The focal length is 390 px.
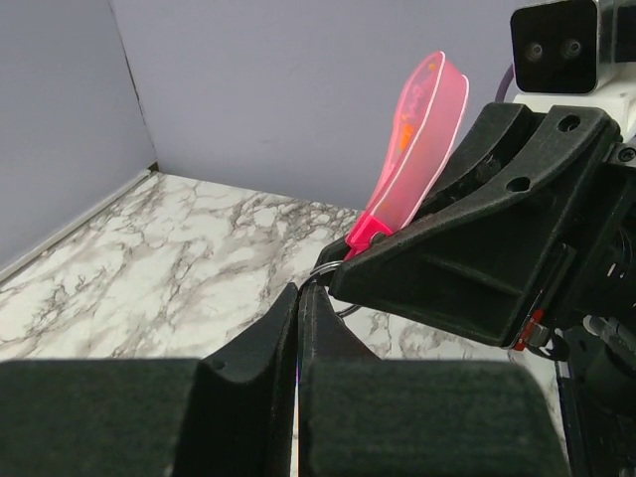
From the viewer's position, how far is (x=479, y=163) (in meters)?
0.16

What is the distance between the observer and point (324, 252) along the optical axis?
0.15 metres

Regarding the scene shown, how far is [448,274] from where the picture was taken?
150 millimetres

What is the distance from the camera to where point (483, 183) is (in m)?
0.16

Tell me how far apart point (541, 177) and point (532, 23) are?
92mm

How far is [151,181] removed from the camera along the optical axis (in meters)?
0.76

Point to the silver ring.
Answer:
[324, 269]

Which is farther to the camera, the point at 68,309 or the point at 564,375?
the point at 68,309

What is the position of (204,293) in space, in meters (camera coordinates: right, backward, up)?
(-0.158, -0.522, -0.067)

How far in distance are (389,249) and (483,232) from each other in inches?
1.58

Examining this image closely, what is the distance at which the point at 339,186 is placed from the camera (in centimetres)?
72.1

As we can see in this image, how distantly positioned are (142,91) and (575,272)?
2.604 feet

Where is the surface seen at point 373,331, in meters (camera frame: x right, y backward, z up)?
(0.063, -0.474, -0.107)

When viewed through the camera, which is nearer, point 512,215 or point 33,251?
point 512,215

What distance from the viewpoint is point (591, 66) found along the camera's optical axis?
170mm

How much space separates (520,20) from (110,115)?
2.328ft

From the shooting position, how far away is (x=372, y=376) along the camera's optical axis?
3.3 centimetres

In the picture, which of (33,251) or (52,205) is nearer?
(33,251)
